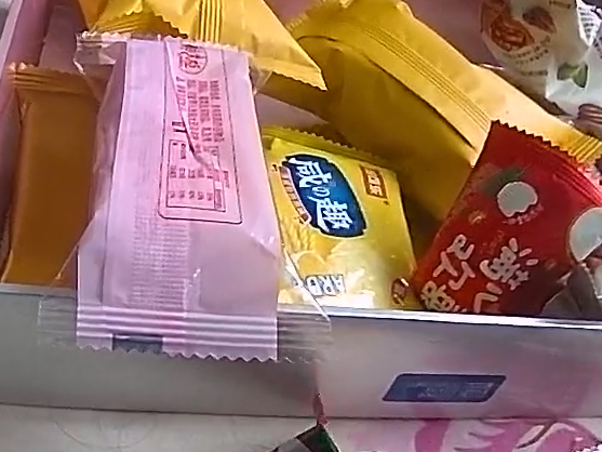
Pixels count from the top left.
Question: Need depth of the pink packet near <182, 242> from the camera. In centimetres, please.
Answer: I'd say 15.8 cm.

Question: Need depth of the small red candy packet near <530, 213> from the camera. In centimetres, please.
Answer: I'd say 21.1 cm.

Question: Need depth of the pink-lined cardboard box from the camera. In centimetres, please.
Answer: I'd say 19.9 cm.

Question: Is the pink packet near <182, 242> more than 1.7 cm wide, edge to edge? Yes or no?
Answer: Yes

